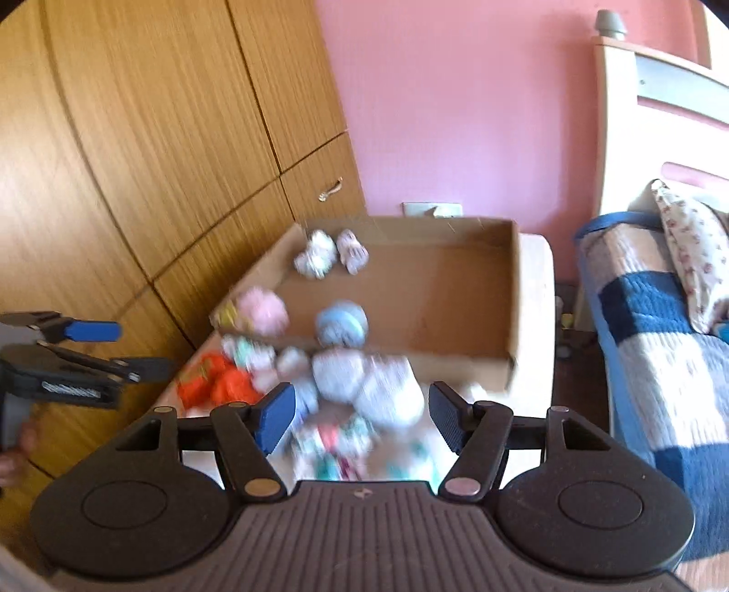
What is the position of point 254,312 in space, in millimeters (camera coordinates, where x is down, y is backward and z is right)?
(-1, -319, -107)

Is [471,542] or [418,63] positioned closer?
[471,542]

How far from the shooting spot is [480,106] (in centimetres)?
60.5

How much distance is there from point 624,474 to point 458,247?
34.4cm

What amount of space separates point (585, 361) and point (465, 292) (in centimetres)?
66.8

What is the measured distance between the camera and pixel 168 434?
2.70 inches

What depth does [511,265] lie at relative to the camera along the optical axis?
0.318m

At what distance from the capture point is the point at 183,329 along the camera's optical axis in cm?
46.3

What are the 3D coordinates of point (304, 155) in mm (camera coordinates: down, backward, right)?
(-340, -668, -130)

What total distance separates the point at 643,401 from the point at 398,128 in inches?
28.90

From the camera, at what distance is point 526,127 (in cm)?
59.6

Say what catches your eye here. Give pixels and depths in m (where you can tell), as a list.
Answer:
- cardboard box (510, 291)
- socket (431, 210)
- grey-blue rolled sock (342, 323): 0.295 m

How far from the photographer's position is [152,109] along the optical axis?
331mm

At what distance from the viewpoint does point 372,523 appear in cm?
4.8

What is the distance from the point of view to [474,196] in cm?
77.0

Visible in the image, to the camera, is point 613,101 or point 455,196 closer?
point 613,101

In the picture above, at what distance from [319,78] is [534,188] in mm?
568

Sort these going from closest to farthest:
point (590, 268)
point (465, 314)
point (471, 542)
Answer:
point (471, 542)
point (465, 314)
point (590, 268)
